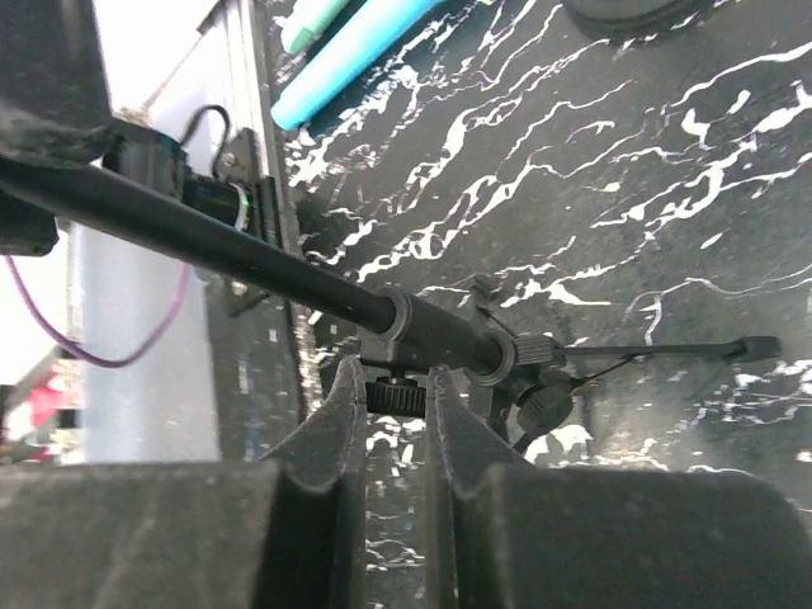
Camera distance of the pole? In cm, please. roughly 10.4 cm
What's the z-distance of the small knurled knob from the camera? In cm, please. roughly 13.5 cm
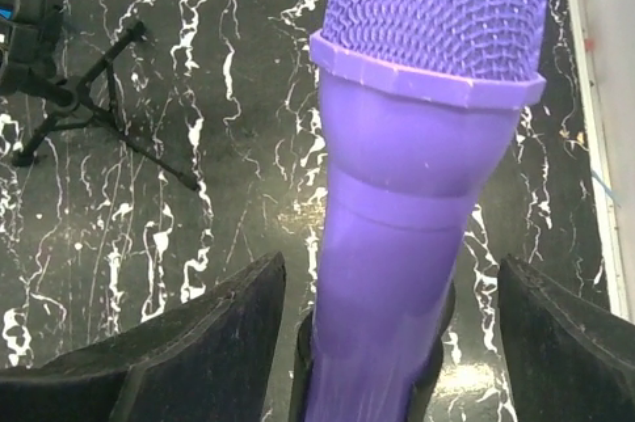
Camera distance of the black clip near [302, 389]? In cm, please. roughly 14.3 cm
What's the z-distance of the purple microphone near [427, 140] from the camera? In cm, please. roughly 9.8 cm
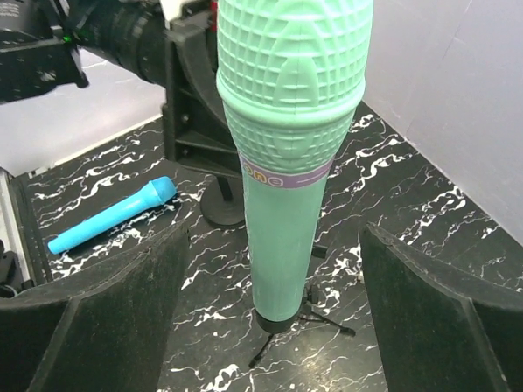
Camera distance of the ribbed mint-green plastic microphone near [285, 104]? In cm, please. roughly 9.2 cm
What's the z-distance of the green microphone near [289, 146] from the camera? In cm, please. roughly 10.2 cm
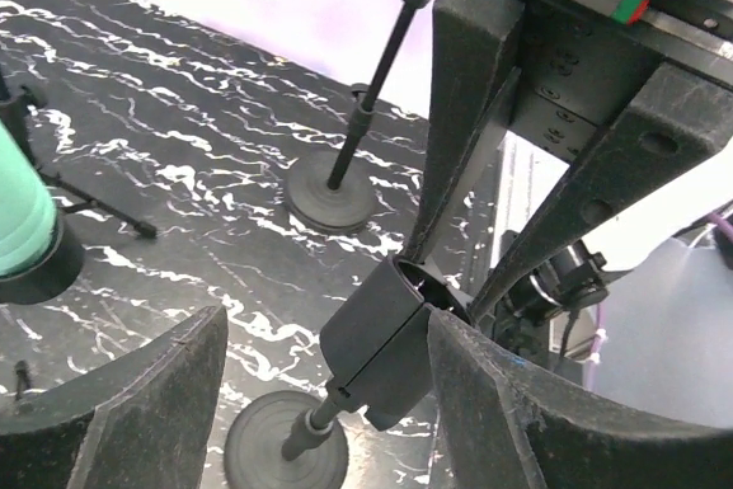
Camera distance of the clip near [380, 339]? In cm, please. roughly 15.6 cm
